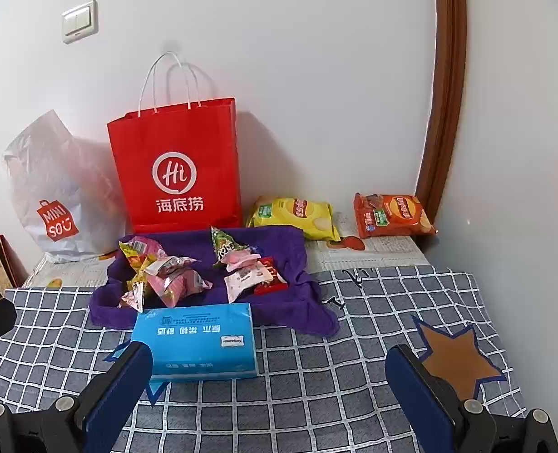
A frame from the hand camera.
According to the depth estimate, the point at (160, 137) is 438 mm from the camera.
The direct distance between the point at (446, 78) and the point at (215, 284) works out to 660 mm.
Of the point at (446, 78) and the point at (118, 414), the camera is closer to the point at (118, 414).
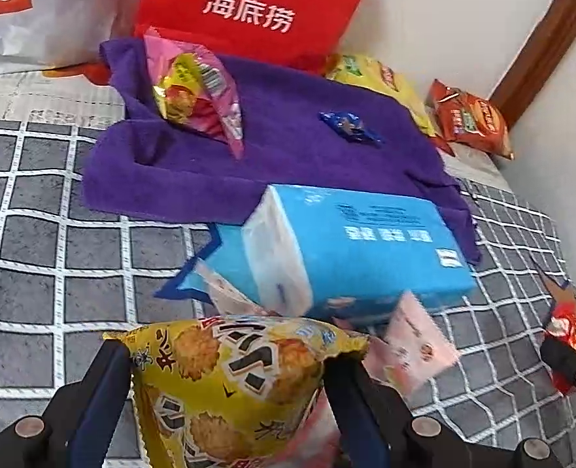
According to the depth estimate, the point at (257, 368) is 90 mm from the camera.
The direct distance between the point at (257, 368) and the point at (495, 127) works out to 718 mm.
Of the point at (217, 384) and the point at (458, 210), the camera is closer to the point at (217, 384).
